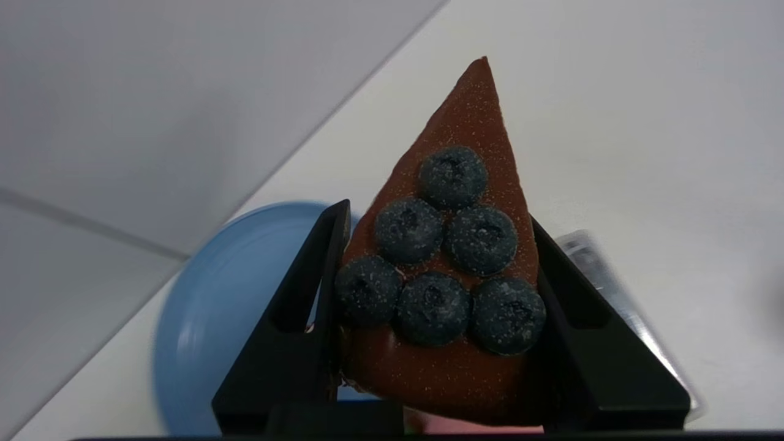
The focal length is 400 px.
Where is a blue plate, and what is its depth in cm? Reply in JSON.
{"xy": [229, 279], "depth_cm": 32.1}
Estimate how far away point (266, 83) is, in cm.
29.3
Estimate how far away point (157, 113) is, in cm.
24.6
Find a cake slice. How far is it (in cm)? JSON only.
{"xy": [429, 359], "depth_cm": 9.3}
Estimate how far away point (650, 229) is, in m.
0.271
